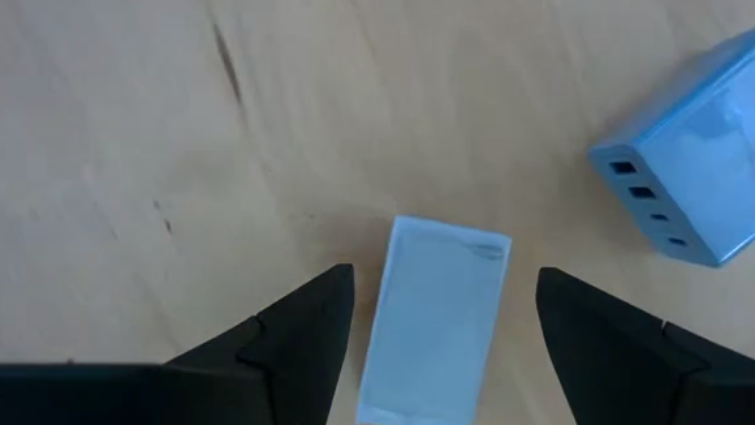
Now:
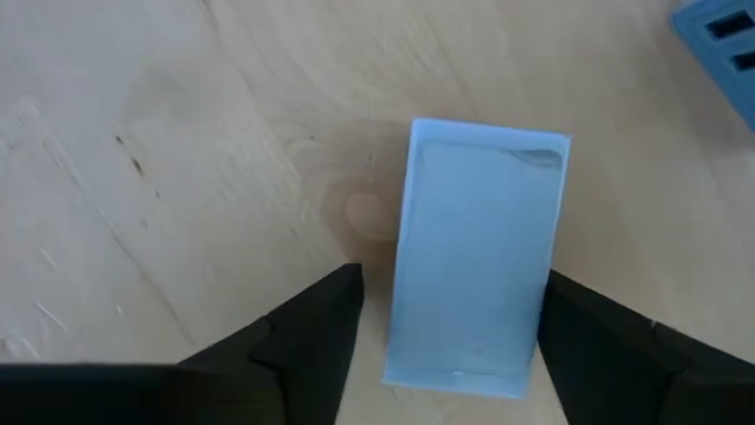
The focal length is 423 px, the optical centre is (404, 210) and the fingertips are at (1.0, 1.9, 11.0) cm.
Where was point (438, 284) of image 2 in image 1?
[405, 346]
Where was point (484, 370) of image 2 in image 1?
[436, 414]
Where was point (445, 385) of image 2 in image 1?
out of view
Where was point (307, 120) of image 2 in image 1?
[309, 203]
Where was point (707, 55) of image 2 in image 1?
[611, 182]
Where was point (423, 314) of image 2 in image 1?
[392, 369]
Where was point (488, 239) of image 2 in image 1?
[447, 313]
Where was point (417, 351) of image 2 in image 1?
[385, 395]
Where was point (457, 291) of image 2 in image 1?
[420, 352]
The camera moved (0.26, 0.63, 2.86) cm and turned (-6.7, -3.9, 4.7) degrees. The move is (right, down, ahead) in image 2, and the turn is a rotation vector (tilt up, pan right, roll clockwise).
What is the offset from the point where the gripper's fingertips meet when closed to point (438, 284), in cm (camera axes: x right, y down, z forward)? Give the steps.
Same point in image 1: (405, 346)
Lens distortion: small
Without the rotation = (405, 346) rotated by (6.7, 3.9, -4.7) degrees = (442, 292)
Shift in y = 292 − 284 = 8 px, too small to triangulate
Depth by eye ≈ 9.2 cm
Right of the camera = (x − centre x) × depth ÷ focal length = (438 − 404) × 9.2 ÷ 423 = 0.7 cm
Down from the camera = (y − centre y) × depth ÷ focal length = (284 − 210) × 9.2 ÷ 423 = 1.6 cm
From the fingertips = (right, down, depth) − fingertips = (0.7, 1.6, 9.2) − (1.0, 1.9, 11.0) = (-0.3, -0.3, -1.8) cm
Would closing now pinch that exact spot? yes
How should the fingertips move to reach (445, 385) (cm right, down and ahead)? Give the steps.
Same point in image 1: out of view, so can't triangulate
Depth by eye ≈ 9.5 cm
Right of the camera = (x − centre x) × depth ÷ focal length = (445 − 404) × 9.5 ÷ 423 = 0.9 cm
Down from the camera = (y − centre y) × depth ÷ focal length = (385 − 210) × 9.5 ÷ 423 = 3.9 cm
From the fingertips = (right, down, depth) − fingertips = (0.9, 3.9, 9.5) − (1.0, 1.9, 11.0) = (-0.1, 2.0, -1.5) cm
Would closing now pinch that exact spot? maybe
